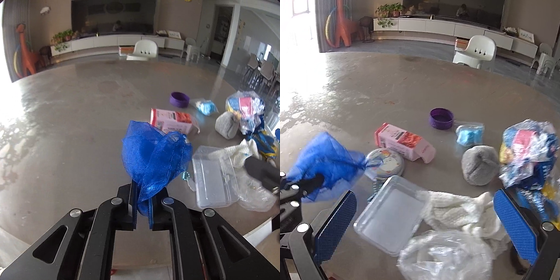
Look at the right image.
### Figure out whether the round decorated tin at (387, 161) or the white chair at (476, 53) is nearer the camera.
round decorated tin

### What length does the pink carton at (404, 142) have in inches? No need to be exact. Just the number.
4

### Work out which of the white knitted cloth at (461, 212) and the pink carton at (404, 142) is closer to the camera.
white knitted cloth

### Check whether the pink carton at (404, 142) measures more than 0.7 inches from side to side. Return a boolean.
true

